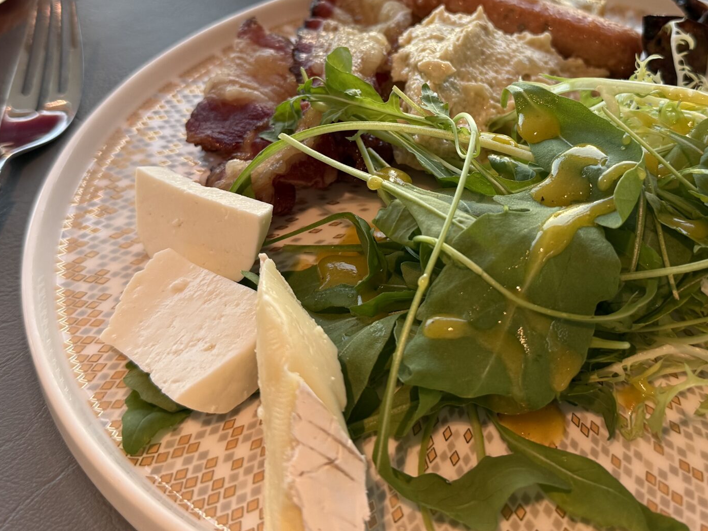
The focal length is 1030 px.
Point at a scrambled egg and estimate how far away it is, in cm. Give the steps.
Position in the image: (476, 63)
Edges: (392, 57), (605, 71)
Apparent span = sqrt((605 - 392)^2 + (71 - 57)^2) = 213 px
True span ≈ 7.2 cm
Distance = focal length * true span / apparent span = 1030 * 7.2 / 213 = 34.8 cm
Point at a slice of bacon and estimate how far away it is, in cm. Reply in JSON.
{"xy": [279, 80], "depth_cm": 35.1}
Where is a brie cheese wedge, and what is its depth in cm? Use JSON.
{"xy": [305, 439], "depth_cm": 22.4}
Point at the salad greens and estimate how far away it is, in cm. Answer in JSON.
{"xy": [577, 275], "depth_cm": 25.2}
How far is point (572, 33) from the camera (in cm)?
36.2
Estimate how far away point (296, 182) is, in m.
0.319
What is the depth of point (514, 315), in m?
0.252
